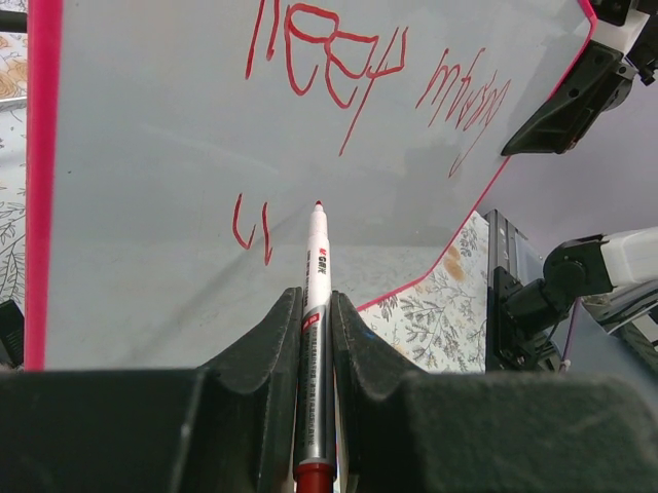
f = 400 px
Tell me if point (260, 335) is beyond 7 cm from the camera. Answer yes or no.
yes
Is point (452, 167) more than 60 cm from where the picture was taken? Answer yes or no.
no
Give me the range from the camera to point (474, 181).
39.2 cm
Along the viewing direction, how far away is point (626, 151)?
66.5 cm
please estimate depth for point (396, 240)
35.4 cm
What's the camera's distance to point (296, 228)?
23.4 cm
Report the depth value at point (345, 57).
17.2 cm
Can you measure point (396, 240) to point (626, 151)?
56.6 cm
